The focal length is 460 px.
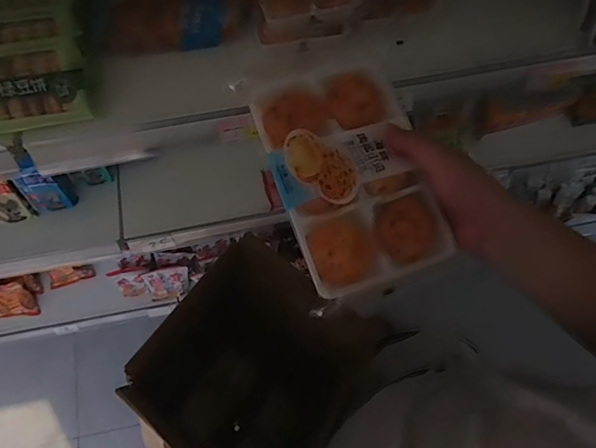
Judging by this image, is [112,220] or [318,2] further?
[112,220]

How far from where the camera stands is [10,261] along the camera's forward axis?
106.0 cm

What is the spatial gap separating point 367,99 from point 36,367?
4.815 ft

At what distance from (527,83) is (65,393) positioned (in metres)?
1.52

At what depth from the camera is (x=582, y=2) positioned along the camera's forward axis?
67.7 cm

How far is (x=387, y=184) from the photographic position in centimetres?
40.4

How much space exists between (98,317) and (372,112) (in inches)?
53.30

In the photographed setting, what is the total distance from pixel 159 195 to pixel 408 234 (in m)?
0.72

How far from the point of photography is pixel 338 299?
0.38m

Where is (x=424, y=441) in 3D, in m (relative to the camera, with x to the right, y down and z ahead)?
(0.101, 0.173, 0.362)

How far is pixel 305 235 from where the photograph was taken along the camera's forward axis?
38.2 centimetres

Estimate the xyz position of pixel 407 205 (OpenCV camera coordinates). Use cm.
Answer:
(9.8, -1.6, 40.8)

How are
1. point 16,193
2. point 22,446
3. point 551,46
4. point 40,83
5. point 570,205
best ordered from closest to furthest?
point 40,83, point 551,46, point 16,193, point 22,446, point 570,205

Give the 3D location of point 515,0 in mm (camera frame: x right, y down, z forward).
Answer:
(332, -341, 697)

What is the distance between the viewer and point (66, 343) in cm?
147.0

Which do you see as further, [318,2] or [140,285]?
[140,285]

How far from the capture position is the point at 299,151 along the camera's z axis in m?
0.39

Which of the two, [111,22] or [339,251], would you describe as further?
[111,22]

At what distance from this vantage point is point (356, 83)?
1.390ft

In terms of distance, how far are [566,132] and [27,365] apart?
67.12 inches

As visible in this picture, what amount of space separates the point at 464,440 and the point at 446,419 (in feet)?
0.11

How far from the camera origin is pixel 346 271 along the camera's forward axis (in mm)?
378

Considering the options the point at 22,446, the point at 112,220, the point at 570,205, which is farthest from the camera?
the point at 570,205
